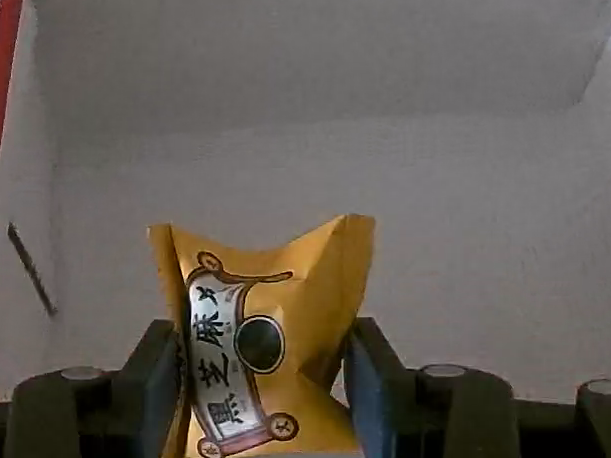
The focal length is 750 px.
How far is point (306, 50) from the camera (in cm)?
33.5
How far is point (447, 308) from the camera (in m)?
0.314
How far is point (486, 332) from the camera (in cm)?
30.7
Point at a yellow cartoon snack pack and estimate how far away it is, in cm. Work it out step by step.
Pixel: (261, 321)
Edges: (262, 251), (274, 452)
Size in pixels = √((274 - 262)² + (452 - 251)²) = 201 px
True size ≈ 3.8 cm
Distance = focal length × true size / size in pixels = 750 × 3.8 / 201 = 14.2 cm
